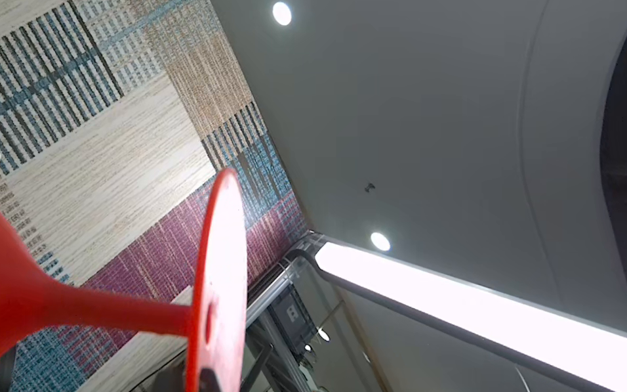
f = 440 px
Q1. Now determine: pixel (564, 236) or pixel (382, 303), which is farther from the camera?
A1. Pixel (564, 236)

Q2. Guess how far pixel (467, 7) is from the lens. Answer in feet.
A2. 5.6 feet

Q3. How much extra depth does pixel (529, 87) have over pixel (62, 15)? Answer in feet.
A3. 4.0 feet

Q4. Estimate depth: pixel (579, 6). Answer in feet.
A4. 5.0 feet

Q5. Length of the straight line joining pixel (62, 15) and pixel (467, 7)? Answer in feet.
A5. 4.9 feet

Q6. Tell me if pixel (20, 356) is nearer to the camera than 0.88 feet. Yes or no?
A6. No

